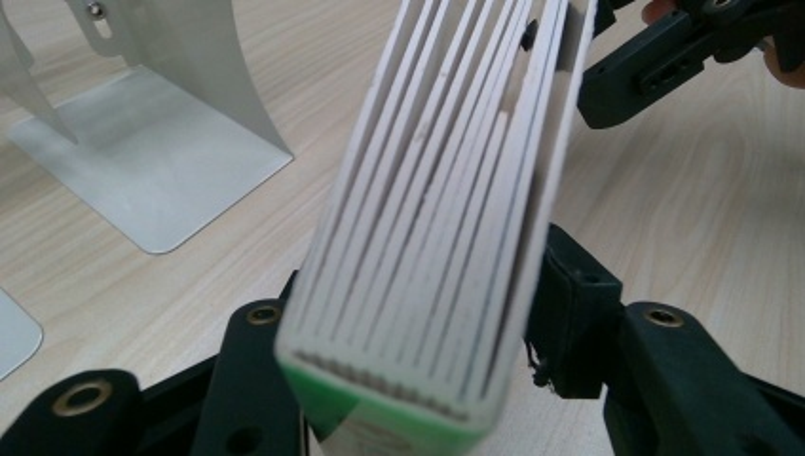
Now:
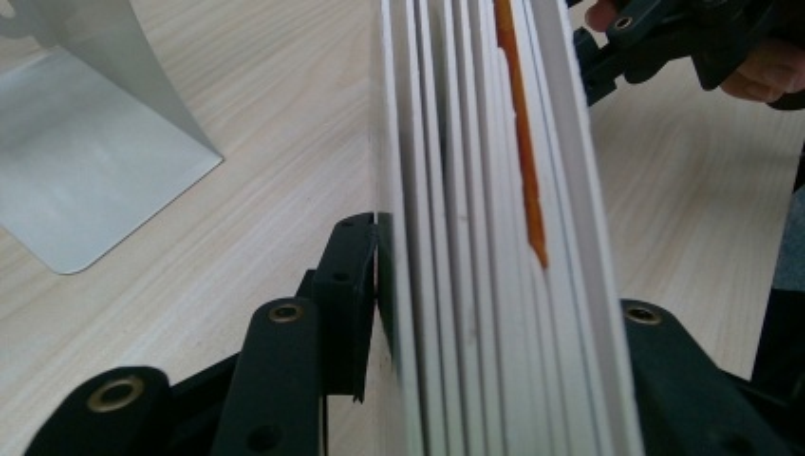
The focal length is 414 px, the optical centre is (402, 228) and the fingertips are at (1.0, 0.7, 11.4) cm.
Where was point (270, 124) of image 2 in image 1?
[335, 128]
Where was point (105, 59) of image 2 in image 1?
[187, 72]
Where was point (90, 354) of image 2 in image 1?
[182, 323]
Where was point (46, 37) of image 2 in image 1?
[132, 56]
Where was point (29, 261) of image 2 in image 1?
[122, 242]
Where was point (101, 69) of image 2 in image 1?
[180, 83]
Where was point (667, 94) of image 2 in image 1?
[696, 109]
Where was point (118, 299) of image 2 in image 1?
[205, 276]
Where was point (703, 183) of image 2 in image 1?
[740, 191]
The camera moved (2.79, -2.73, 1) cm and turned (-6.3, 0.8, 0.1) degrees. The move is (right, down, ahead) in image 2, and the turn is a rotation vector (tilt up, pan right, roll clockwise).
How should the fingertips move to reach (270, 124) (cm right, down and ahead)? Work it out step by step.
Same point in image 1: (335, 128)
Lens distortion: small
Without the rotation = (335, 128) rotated by (6.3, -0.8, -0.1) degrees = (326, 78)
Shift in x = 326 - 270 = 56 px
Pixels from centre = 326 - 402 = -76 px
Depth = (focal length * move right - pixels from centre * move ahead) / shift = (414 * 2.79 - (-76) * 1) / 56 = (1155.06 - (-76)) / 56 = 1231.06 / 56 = 22.0 cm
Right of the camera = (x - centre x) * depth / focal length = (270 - 402) * 22.0 / 414 = -7.0 cm
Down from the camera = (y - centre y) * depth / focal length = (124 - 228) * 22.0 / 414 = -5.5 cm
From the fingertips = (right, down, depth) - fingertips = (-7.0, -5.5, 22.0) - (1.0, 0.7, 11.4) = (-8.0, -6.2, 10.6) cm
Would closing now pinch that exact spot? no
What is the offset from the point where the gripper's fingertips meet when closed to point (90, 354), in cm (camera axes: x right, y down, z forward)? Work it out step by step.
Same point in image 1: (182, 323)
Lens distortion: small
Without the rotation = (182, 323) rotated by (6.3, -0.8, -0.1) degrees = (179, 277)
Shift in x = 179 - 90 = 89 px
Pixels from centre = 179 - 402 = -223 px
Depth = (focal length * move right - pixels from centre * move ahead) / shift = (414 * 2.79 - (-223) * 1) / 89 = (1155.06 - (-223)) / 89 = 1378.06 / 89 = 15.5 cm
Right of the camera ~ -11.9 cm
Down from the camera ~ 4.8 cm
From the fingertips = (right, down, depth) - fingertips = (-11.9, 4.8, 15.5) - (1.0, 0.7, 11.4) = (-12.9, 4.1, 4.1) cm
Would closing now pinch that exact spot? no
